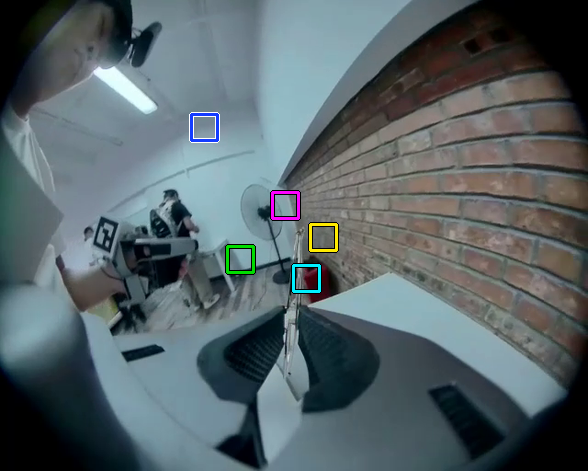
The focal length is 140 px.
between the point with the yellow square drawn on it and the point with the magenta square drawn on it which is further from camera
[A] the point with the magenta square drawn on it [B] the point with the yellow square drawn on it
[A] the point with the magenta square drawn on it
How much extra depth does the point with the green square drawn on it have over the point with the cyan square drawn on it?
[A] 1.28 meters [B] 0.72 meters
[A] 1.28 meters
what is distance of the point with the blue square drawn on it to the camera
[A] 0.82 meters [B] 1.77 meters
[B] 1.77 meters
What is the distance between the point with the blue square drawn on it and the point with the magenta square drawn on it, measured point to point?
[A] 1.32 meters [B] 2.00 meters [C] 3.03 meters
[B] 2.00 meters
